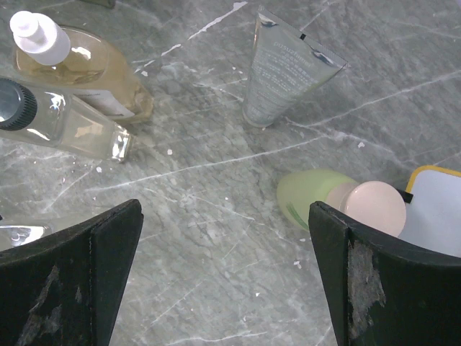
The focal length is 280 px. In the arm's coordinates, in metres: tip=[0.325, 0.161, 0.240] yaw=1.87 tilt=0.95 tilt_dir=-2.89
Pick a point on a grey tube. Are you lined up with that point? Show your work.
Grey tube: pixel (292, 65)
Spot straight below the gripper: (221, 194)
Offset right in the picture ≈ 0.053 m
Offset up in the picture ≈ 0.107 m
Picture right, in the arm's axes = (cos(yaw), sin(yaw)) = (cos(1.87), sin(1.87)) = (-0.295, 0.956)
Picture up, in the arm's axes = (-sin(yaw), cos(yaw)) = (-0.956, -0.295)
Move = offset right × picture right + offset up × picture up = 0.053 × (-0.295, 0.956) + 0.107 × (-0.956, -0.295) = (-0.118, 0.019) m
New position = tip + move = (0.325, 0.161) + (-0.118, 0.019) = (0.207, 0.180) m
Distance to move = √((-0.118)² + 0.019²) = 0.120 m
Lined up (within 0.02 m)? 0.120 ≥ 0.02, so no
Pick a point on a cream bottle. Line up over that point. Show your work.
Cream bottle: pixel (65, 57)
Spot straight below the gripper: (221, 194)
Offset right in the picture ≈ -0.125 m
Offset up in the picture ≈ 0.109 m
Picture right, in the arm's axes = (cos(yaw), sin(yaw)) = (cos(1.87), sin(1.87)) = (-0.295, 0.956)
Picture up, in the arm's axes = (-sin(yaw), cos(yaw)) = (-0.956, -0.295)
Move = offset right × picture right + offset up × picture up = -0.125 × (-0.295, 0.956) + 0.109 × (-0.956, -0.295) = (-0.067, -0.152) m
New position = tip + move = (0.325, 0.161) + (-0.067, -0.152) = (0.258, 0.009) m
Distance to move = √((-0.067)² + (-0.152)²) = 0.166 m
Lined up before the move (within 0.02 m)? 0.166 ≥ 0.02, so no
